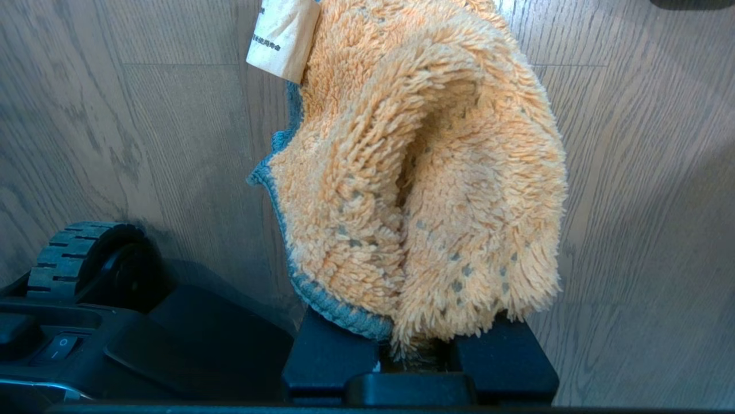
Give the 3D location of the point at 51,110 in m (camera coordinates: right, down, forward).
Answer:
(-0.357, -0.105, 0.416)

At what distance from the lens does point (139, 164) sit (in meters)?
0.443

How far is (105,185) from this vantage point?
0.457 metres

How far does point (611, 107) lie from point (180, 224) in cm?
53.0

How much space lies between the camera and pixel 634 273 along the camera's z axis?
48.1 cm

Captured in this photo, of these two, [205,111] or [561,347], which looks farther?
[561,347]

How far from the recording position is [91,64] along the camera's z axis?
0.392 metres

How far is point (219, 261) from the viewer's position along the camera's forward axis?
1.651 ft

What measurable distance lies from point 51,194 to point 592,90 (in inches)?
25.72

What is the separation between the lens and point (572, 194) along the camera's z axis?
44.1 cm

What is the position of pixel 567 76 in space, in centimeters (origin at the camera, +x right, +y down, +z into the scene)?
(20.9, -13.3, 38.2)

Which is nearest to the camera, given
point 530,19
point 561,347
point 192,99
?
point 530,19

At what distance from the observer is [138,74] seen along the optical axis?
1.296 ft

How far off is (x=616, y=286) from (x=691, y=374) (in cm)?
22.5

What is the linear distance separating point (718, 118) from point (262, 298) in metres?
0.591

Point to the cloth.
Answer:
[425,172]

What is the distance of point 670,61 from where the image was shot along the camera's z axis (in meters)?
0.372

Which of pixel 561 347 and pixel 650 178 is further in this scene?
pixel 561 347
